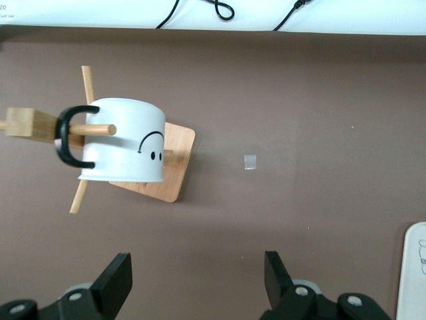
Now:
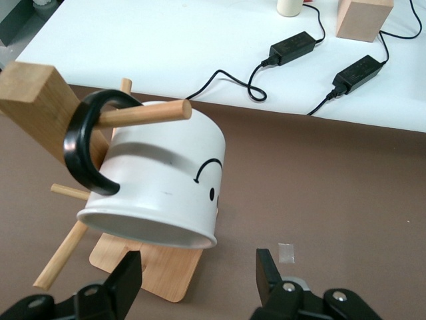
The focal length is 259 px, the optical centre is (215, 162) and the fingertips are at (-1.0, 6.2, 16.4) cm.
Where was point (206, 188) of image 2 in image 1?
[147, 154]
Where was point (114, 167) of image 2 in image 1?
[90, 150]
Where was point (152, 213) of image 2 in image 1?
[116, 177]
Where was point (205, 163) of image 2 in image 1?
[144, 138]
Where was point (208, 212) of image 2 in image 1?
[152, 166]
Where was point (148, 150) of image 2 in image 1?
[106, 139]
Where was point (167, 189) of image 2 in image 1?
[122, 162]
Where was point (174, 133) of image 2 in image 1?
[119, 124]
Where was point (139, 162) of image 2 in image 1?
[102, 147]
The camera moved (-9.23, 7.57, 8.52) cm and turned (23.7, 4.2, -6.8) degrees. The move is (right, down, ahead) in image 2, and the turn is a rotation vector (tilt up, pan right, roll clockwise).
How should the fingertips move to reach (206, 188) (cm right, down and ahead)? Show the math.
In image 1: (147, 154)
Lens distortion: small
With the camera's turn undone = (147, 154) rotated by (-23.7, -4.2, 6.8) degrees = (115, 257)
Shift in x = 115 - 206 = -91 px
Pixels from centre = 115 - 215 = -100 px
Depth = (focal length × move right - pixels from centre × move ahead) / shift = (259 × (-9.23) - (-100) × 8.52) / (-91) = (-2390.57 - (-852)) / (-91) = -1538.57 / (-91) = 16.9 cm
Right of the camera = (x - centre x) × depth / focal length = (206 - 215) × 16.9 / 259 = -0.6 cm
Down from the camera = (y - centre y) × depth / focal length = (188 - 162) × 16.9 / 259 = 1.7 cm
Offset = (right, down, depth) - fingertips = (-0.6, 1.7, 16.9) - (-1.0, 6.2, 16.4) = (0.4, -4.5, 0.5) cm
Between the fingers? no
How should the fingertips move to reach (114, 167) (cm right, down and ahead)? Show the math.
In image 1: (90, 150)
Lens distortion: small
With the camera's turn undone = (90, 150) rotated by (-23.7, -4.2, 6.8) degrees = (53, 245)
Shift in y = 245 - 167 = 78 px
Pixels from centre = 245 - 162 = 83 px
Depth = (focal length × move down - pixels from centre × move ahead) / shift = (259 × 7.57 - 83 × 8.52) / 78 = (1960.63 - 707.16) / 78 = 1253.47 / 78 = 16.1 cm
Right of the camera = (x - centre x) × depth / focal length = (114 - 215) × 16.1 / 259 = -6.3 cm
Down from the camera = (y - centre y) × depth / focal length = (167 - 162) × 16.1 / 259 = 0.3 cm
Offset = (right, down, depth) - fingertips = (-6.3, 0.3, 16.1) - (-1.0, 6.2, 16.4) = (-5.3, -5.9, -0.3) cm
Between the fingers? no
